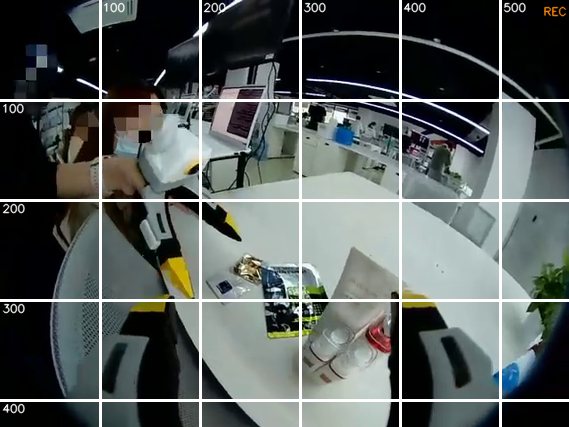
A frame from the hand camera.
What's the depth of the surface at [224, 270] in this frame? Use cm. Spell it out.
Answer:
thirty-three centimetres
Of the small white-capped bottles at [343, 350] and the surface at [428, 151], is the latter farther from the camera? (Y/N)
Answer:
Y
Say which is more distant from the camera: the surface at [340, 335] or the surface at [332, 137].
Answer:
the surface at [332, 137]
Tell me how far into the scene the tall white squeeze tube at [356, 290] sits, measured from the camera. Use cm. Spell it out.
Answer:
fifteen centimetres
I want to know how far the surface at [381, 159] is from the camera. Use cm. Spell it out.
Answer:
two hundred thirty-seven centimetres
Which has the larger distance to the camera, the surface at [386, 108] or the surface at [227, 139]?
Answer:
the surface at [386, 108]
